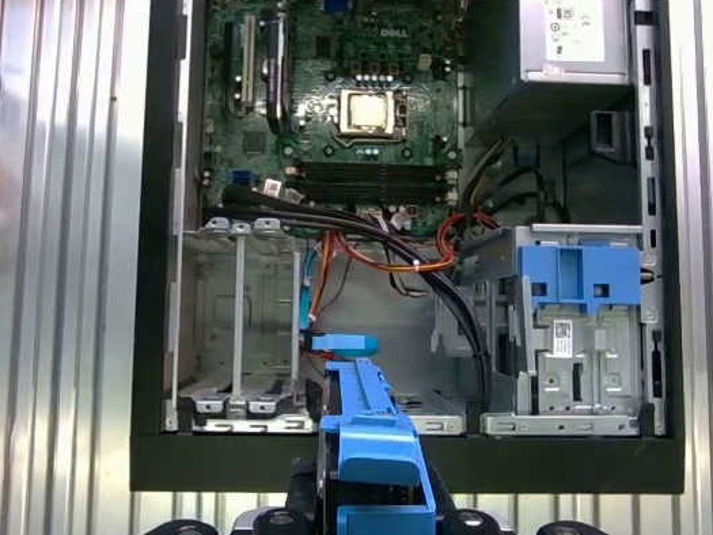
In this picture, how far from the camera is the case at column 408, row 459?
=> 116 mm.
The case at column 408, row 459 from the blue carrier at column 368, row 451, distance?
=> 9 mm.
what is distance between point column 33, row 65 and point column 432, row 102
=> 398 mm.
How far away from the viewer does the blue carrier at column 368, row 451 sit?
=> 117 mm.
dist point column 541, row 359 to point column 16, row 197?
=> 492 mm.
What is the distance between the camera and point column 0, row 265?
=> 498 mm.
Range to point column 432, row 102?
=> 522 mm.
